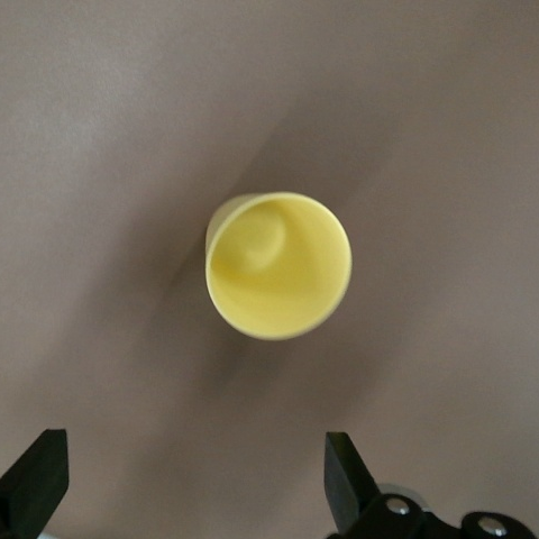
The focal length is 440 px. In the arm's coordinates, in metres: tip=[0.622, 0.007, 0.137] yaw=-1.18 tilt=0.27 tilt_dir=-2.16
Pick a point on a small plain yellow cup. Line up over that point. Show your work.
Small plain yellow cup: pixel (279, 255)
Going straight down, the gripper lands at: (177, 299)
Offset right in the image ≈ 0.071 m
Offset up in the image ≈ 0.029 m
Image right, in the arm's axes = (cos(yaw), sin(yaw)) = (cos(-1.18), sin(-1.18)) = (0.381, -0.925)
Image up, in the arm's axes = (-sin(yaw), cos(yaw)) = (0.925, 0.381)
Move = offset right · image right + offset up · image up = 0.071 · (0.381, -0.925) + 0.029 · (0.925, 0.381) = (0.054, -0.055) m
New position = tip + move = (0.622, 0.007) + (0.054, -0.055) = (0.676, -0.048) m
Length of the move = √(0.054² + (-0.055)²) = 0.077 m
Lined up to begin with (within 0.02 m)? 0.077 ≥ 0.02, so no
